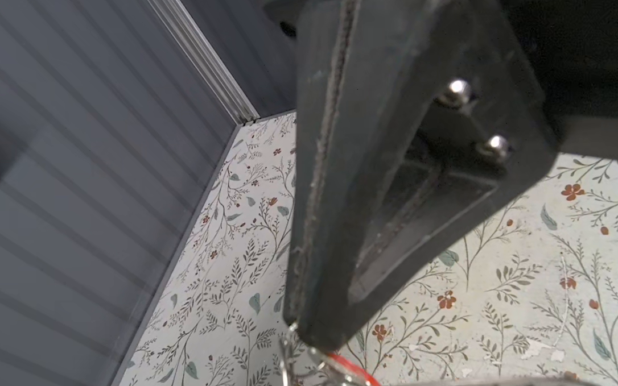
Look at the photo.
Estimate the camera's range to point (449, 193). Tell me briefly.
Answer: Point (449, 193) sits about 109 mm away.
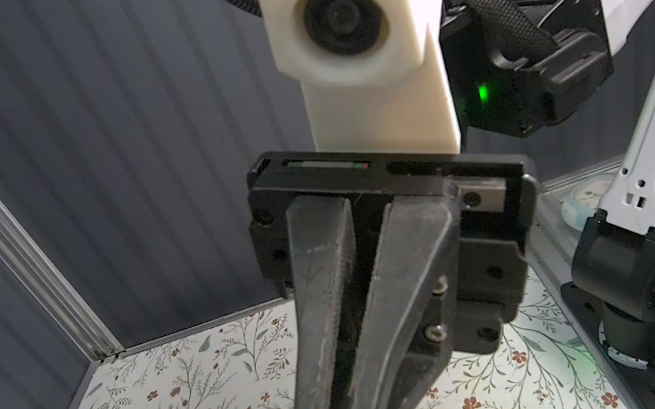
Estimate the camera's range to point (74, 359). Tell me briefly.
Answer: Point (74, 359) sits about 767 mm away.
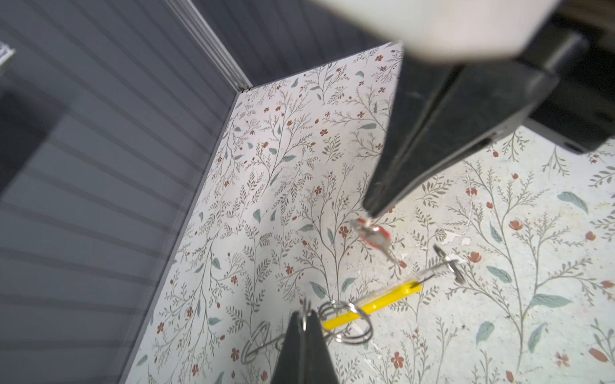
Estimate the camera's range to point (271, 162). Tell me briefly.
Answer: Point (271, 162) sits about 506 mm away.
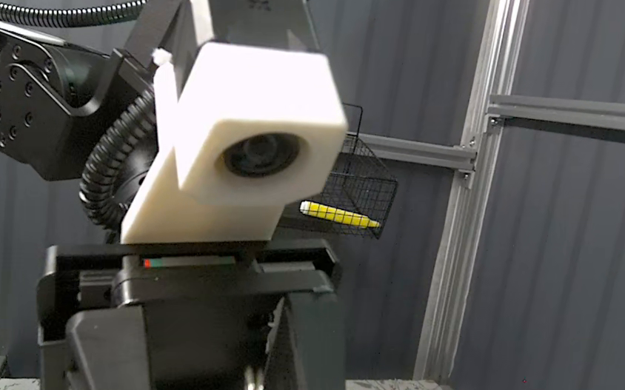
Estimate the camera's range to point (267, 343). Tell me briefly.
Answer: Point (267, 343) sits about 171 mm away.
